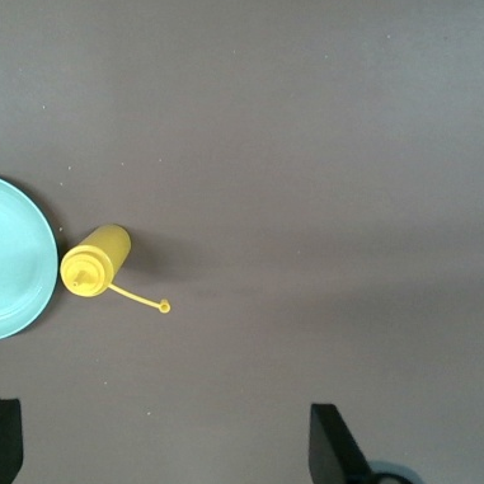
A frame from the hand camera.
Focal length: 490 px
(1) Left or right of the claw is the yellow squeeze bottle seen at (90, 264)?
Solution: left
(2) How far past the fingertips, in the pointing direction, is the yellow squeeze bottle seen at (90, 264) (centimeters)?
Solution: 26.7 centimeters
